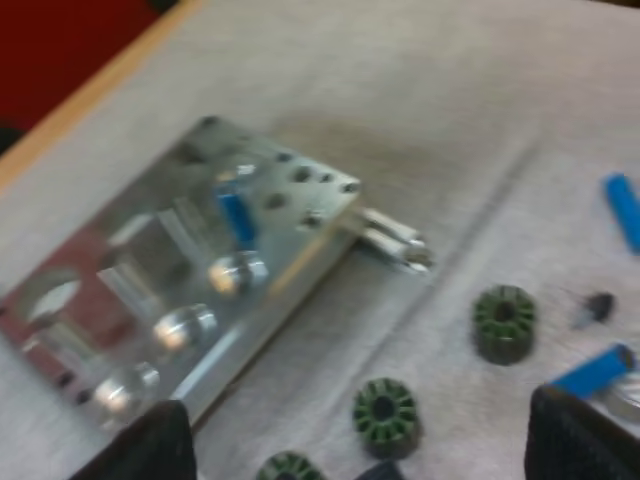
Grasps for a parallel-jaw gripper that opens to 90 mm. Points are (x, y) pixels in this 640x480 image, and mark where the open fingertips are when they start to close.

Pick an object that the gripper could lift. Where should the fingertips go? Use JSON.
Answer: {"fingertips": [[160, 240], [214, 223]]}

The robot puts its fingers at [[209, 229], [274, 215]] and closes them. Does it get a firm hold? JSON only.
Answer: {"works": true}

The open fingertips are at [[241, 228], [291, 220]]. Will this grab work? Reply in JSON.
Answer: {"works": false, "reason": "finger_hits_object"}

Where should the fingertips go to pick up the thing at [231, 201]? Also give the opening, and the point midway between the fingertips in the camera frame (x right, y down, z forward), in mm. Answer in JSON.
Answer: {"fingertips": [[217, 222], [266, 215]], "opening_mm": 36, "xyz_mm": [-65, -23, 433]}

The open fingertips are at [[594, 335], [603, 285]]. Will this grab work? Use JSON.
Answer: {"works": true}

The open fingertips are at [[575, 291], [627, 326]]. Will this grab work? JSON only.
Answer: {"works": true}

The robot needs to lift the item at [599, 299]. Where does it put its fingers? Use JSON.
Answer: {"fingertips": [[570, 303], [629, 317]]}

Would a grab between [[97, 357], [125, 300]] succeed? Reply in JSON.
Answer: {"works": false, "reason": "finger_hits_object"}

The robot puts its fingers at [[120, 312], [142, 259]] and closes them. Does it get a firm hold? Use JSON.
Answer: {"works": true}

